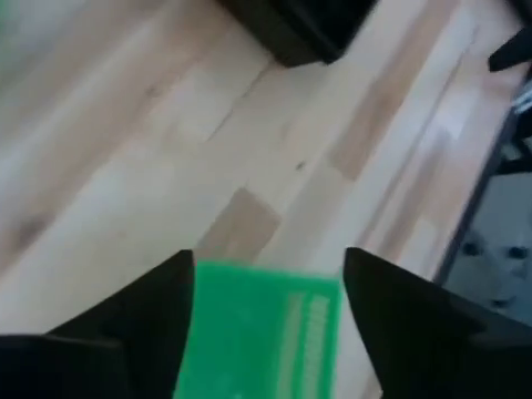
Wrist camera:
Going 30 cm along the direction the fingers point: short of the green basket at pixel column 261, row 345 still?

no

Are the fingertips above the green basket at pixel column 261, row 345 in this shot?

yes

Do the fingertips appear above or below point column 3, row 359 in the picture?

above

